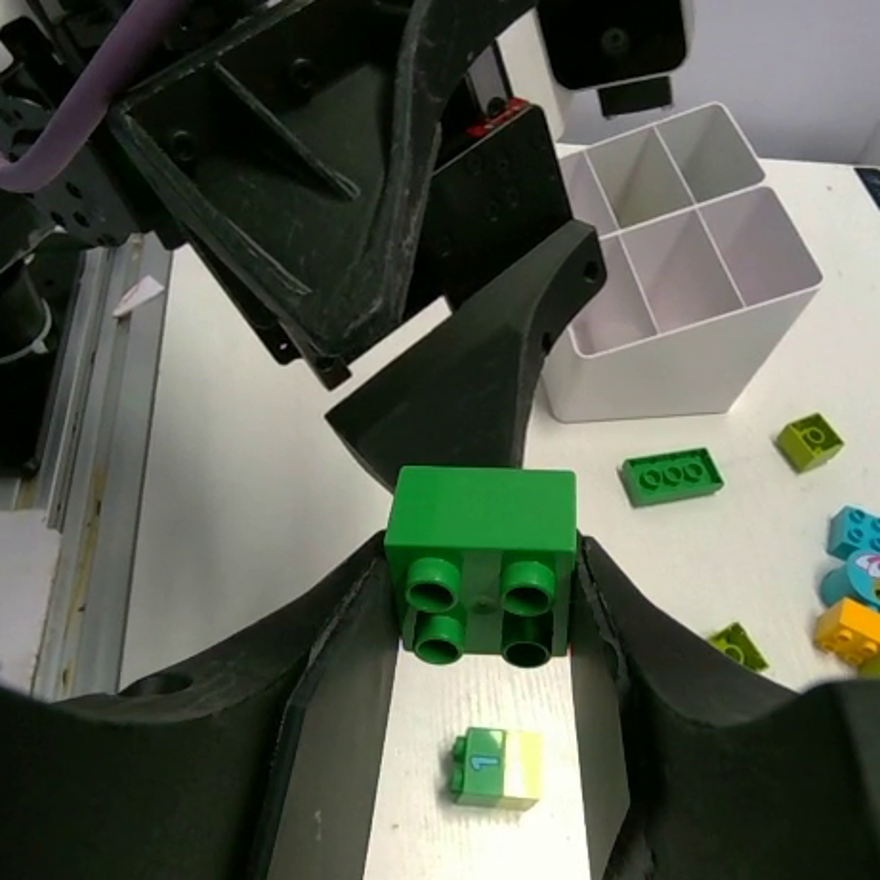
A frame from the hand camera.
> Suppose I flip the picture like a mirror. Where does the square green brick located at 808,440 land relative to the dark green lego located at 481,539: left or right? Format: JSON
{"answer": "left"}
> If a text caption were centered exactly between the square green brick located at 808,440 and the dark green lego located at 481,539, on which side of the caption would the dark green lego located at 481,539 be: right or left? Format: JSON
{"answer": "left"}
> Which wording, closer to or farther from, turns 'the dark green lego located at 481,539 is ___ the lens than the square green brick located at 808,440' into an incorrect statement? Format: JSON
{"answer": "farther from"}
